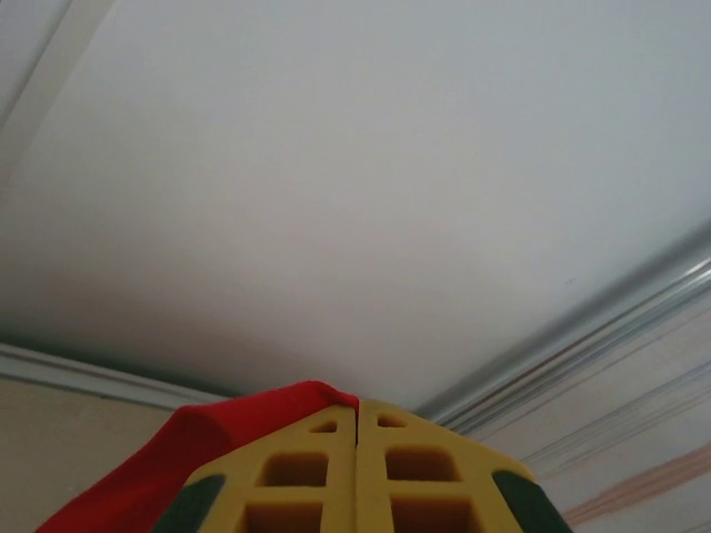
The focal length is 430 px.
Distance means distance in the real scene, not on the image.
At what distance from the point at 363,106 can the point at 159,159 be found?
0.23m

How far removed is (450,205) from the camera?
0.61m

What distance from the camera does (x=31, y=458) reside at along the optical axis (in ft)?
1.56

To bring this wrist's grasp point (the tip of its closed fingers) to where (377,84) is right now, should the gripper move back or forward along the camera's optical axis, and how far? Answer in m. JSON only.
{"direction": "forward", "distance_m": 0.376}

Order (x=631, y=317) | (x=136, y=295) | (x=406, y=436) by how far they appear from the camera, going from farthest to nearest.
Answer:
(x=631, y=317), (x=136, y=295), (x=406, y=436)

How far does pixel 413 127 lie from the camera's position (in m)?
0.52

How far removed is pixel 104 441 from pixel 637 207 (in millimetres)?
865

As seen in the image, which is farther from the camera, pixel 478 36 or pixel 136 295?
pixel 136 295

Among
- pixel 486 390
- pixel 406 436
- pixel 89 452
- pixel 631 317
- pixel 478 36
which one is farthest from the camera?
pixel 486 390

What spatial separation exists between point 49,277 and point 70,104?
9.55 inches

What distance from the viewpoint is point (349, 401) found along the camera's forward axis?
0.09 meters

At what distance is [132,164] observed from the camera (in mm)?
474

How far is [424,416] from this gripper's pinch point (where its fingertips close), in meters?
1.02

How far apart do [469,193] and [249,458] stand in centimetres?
58.3

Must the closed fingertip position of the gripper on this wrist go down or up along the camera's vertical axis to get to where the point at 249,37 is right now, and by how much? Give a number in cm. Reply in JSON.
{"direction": "up", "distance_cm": 25.2}

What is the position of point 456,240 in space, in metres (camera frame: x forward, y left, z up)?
(0.665, -0.161, 0.036)

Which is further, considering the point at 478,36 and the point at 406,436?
the point at 478,36

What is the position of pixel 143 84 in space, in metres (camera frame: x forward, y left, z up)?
(0.423, 0.204, 0.176)

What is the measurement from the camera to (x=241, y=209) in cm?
54.3

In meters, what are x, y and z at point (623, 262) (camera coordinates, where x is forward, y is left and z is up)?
(0.817, -0.519, 0.002)

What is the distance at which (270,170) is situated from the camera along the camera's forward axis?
0.52m

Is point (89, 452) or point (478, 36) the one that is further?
point (89, 452)

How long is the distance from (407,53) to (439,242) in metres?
0.29

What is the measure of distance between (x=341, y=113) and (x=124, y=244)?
314 mm

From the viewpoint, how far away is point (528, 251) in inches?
28.47

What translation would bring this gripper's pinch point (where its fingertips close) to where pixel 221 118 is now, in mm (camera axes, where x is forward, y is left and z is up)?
(366, 139, 189)

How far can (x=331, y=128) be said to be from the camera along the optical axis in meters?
0.49
